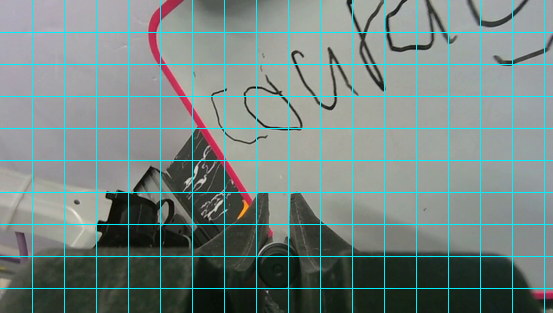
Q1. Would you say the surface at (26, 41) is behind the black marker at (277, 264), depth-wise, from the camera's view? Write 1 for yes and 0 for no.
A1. 1

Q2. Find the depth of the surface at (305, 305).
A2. 6.8 cm.

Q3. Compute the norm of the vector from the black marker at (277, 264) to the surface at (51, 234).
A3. 35.6 cm.

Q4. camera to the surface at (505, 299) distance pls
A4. 3.0 cm.

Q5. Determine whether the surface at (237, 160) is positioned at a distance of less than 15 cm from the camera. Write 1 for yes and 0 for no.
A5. 0

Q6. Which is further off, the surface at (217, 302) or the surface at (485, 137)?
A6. The surface at (485, 137).

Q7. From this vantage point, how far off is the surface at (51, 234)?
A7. 33.5 cm.

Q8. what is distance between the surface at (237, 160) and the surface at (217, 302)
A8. 18.6 cm.

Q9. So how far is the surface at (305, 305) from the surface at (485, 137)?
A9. 15.3 cm.

